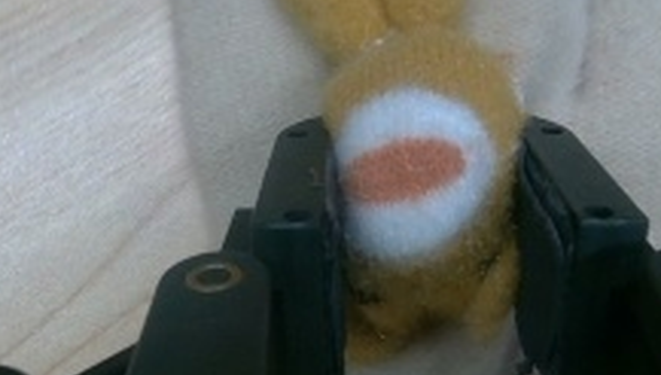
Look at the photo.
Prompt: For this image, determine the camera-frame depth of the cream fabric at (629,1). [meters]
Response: 0.119

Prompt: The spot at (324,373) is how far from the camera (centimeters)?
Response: 8.4

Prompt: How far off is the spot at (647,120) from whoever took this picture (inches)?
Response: 4.7

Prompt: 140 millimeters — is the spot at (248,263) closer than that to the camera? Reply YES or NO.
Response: YES

